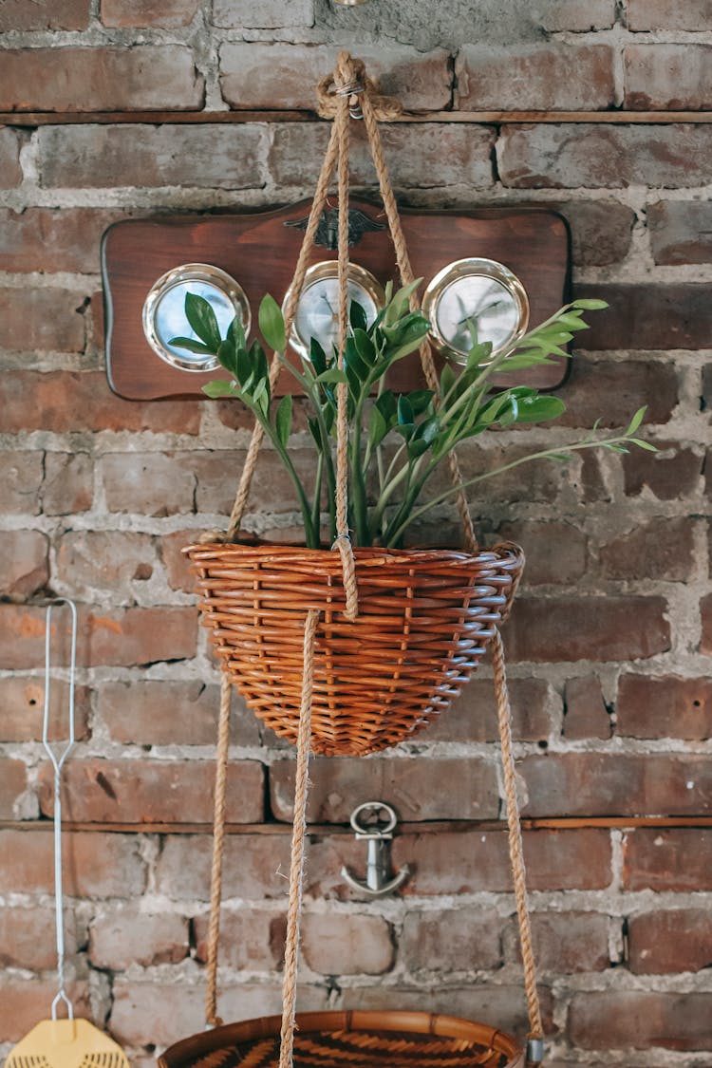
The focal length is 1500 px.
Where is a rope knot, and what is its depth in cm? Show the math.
Pixel: (352, 90)
Endpoints: (322, 78), (402, 111)
Size in pixels = sqrt((402 - 322)^2 + (111 - 78)^2) = 87 px
True size: about 7.6 cm
Distance from the camera = focal length * true size / size in pixels = 1500 * 7.6 / 87 = 131.0 cm
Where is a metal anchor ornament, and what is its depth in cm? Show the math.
Pixel: (376, 852)
Endpoints: (372, 801), (379, 896)
Size in pixels = sqrt((379 - 372)^2 + (896 - 801)^2) = 95 px
True size: about 8.8 cm
Distance from the camera = focal length * true size / size in pixels = 1500 * 8.8 / 95 = 138.9 cm
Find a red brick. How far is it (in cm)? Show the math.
Pixel: (391, 788)
Endpoints: (269, 788), (496, 788)
Size in pixels = 496 - 269 = 227 px
True size: about 21.2 cm
Distance from the camera = focal length * true size / size in pixels = 1500 * 21.2 / 227 = 140.1 cm
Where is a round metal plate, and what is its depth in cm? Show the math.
Pixel: (174, 312)
Endpoints: (153, 349), (229, 274)
Size in pixels = sqrt((229 - 153)^2 + (349 - 274)^2) = 107 px
True size: about 9.8 cm
Distance from the camera = focal length * true size / size in pixels = 1500 * 9.8 / 107 = 137.4 cm
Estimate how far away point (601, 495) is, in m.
1.410
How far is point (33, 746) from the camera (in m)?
1.411
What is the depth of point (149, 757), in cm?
140.6
